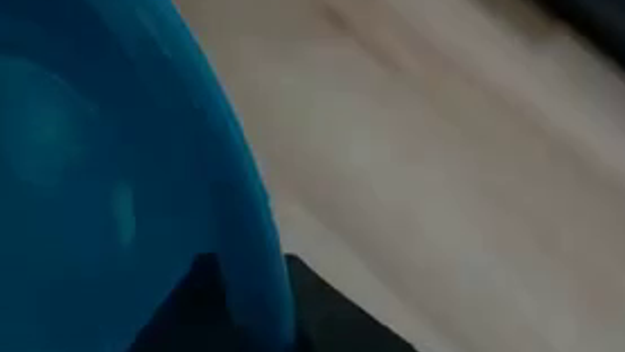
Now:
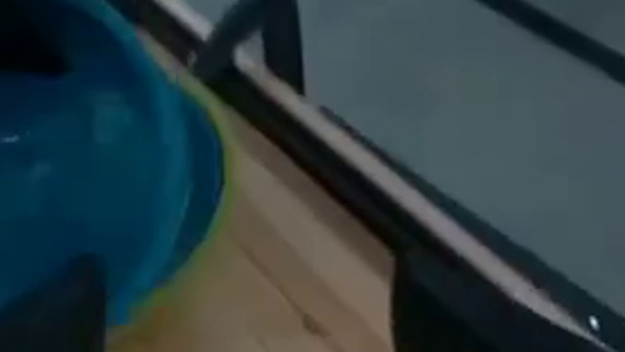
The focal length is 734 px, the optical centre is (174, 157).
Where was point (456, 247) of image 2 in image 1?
out of view
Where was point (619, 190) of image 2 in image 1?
out of view
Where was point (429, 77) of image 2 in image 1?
out of view
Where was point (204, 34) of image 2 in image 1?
out of view
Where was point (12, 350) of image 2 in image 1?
on the gripper
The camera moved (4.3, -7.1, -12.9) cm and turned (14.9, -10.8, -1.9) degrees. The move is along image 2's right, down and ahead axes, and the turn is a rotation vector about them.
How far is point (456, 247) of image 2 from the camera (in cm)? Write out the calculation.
Match in image 1: out of view, so can't triangulate
Estimated depth ≈ 41.8 cm
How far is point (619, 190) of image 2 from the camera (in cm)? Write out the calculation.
Match in image 1: out of view, so can't triangulate
Estimated depth ≈ 143.3 cm
